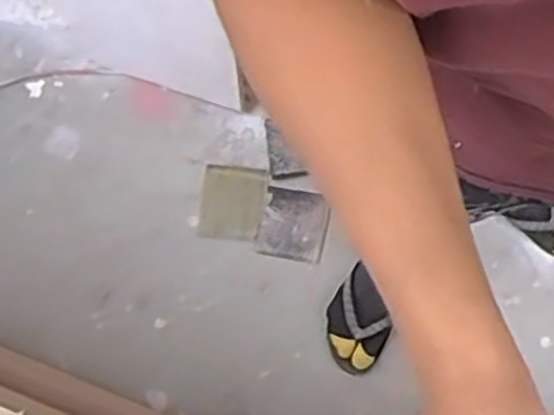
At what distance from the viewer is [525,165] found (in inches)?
21.04

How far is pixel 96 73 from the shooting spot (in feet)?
4.975

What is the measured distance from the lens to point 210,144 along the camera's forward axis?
1453 mm

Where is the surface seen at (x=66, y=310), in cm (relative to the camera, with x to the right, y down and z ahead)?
(-35.2, 17.4, 139.1)

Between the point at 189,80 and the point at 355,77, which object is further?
the point at 189,80

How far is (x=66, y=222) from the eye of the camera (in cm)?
143.4

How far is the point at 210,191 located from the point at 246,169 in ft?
0.244

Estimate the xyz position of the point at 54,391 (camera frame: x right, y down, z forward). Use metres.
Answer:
(-0.352, 0.292, 1.315)

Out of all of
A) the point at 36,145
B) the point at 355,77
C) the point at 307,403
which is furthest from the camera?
the point at 36,145

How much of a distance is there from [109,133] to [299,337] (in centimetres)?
50.7

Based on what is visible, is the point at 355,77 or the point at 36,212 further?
the point at 36,212

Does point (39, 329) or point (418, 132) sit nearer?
point (418, 132)

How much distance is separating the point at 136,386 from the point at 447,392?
1.090 m

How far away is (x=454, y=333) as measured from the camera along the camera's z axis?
34.4 cm

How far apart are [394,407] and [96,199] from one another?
631 mm

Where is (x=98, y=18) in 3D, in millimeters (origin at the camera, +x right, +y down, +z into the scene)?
(-307, -328, 1416)

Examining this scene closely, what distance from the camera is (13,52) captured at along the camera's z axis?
1.546 m

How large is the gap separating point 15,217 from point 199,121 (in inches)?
14.09

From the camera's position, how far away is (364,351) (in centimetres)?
131.5

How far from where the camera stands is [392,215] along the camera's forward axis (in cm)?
36.4

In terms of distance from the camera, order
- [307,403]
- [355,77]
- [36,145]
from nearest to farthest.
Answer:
[355,77] < [307,403] < [36,145]

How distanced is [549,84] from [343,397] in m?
1.030

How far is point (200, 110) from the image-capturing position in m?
1.464
